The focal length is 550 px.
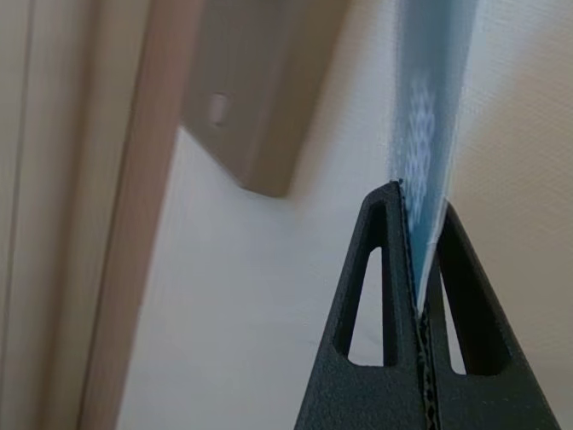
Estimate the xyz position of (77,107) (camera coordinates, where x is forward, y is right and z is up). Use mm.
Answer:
(599, -213, 110)

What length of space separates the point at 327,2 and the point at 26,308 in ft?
1.98

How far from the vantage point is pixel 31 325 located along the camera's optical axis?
696 mm

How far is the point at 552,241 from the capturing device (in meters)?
0.14

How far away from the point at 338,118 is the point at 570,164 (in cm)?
9.3

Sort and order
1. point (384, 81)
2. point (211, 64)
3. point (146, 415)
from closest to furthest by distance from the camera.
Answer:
1. point (384, 81)
2. point (211, 64)
3. point (146, 415)

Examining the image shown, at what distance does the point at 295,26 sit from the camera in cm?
20.4

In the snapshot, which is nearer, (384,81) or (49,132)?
(384,81)

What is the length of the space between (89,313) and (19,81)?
310 mm

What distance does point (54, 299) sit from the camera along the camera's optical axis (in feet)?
2.28

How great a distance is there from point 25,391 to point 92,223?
9.82 inches

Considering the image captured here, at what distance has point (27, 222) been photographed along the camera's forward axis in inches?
24.81

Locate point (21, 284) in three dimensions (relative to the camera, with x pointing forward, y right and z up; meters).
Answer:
(0.663, -0.299, -0.080)

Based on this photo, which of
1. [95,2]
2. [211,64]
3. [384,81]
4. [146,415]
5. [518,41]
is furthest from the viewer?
[95,2]

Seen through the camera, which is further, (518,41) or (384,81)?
(384,81)

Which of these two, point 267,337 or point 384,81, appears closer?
point 384,81

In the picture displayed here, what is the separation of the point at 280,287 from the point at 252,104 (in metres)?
0.08

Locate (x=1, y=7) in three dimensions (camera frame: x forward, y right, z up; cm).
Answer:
(52.3, -25.0, 18.3)

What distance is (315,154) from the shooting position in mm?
222

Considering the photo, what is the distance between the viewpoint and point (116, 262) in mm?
678

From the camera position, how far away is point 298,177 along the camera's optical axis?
0.23 metres

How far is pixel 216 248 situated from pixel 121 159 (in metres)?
0.41

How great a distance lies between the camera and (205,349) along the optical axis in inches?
11.96
